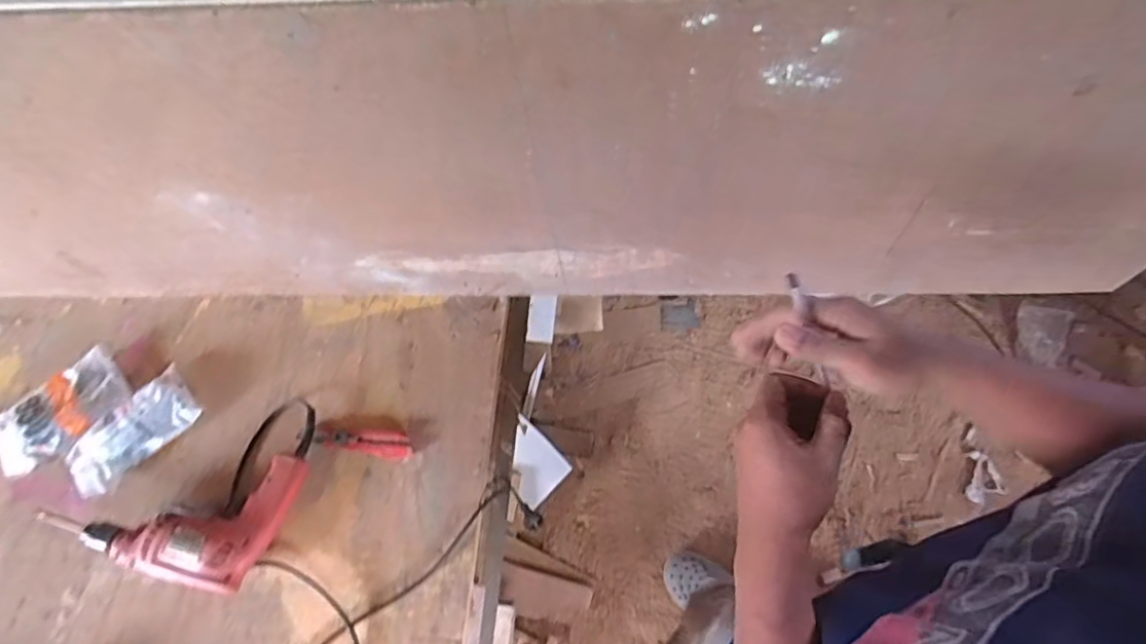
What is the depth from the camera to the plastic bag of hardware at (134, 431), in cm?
78.4
